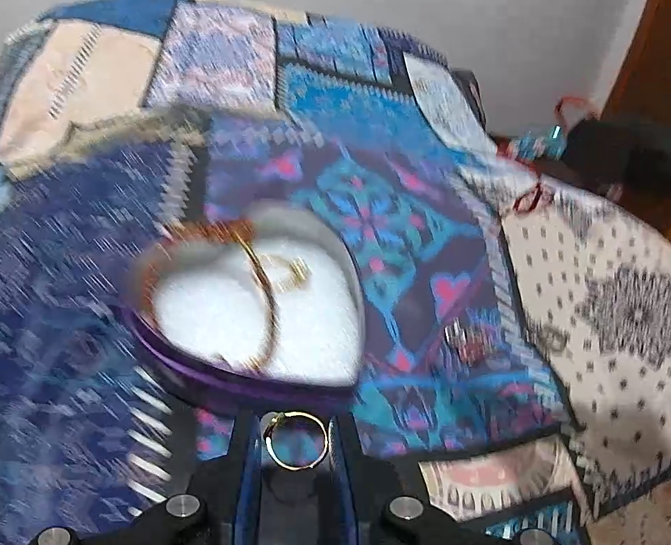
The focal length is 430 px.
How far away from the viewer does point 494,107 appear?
1731 millimetres

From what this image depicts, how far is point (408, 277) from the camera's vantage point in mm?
235

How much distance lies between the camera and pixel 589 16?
1.432 meters

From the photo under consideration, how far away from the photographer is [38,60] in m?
0.397

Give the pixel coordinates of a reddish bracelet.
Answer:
[214, 232]

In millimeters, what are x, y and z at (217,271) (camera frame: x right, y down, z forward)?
(-50, -1, 178)

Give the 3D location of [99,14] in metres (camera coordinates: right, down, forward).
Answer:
(-0.340, -0.406, 0.487)

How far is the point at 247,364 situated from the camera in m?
0.150

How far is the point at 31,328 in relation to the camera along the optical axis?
153mm

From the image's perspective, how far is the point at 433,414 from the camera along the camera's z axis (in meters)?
0.183

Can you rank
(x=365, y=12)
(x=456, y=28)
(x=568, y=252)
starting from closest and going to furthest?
(x=568, y=252), (x=365, y=12), (x=456, y=28)

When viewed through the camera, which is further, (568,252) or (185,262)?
(568,252)

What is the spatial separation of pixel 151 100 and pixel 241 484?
49.9 centimetres

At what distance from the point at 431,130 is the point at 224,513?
1.965 feet

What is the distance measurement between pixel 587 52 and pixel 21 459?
7.507 ft

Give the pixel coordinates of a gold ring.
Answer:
[294, 439]

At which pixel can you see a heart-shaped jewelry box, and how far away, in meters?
(255, 303), 0.170 meters

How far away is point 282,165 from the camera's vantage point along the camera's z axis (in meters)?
0.267

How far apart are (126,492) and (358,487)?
0.304ft

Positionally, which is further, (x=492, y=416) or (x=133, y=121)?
(x=133, y=121)
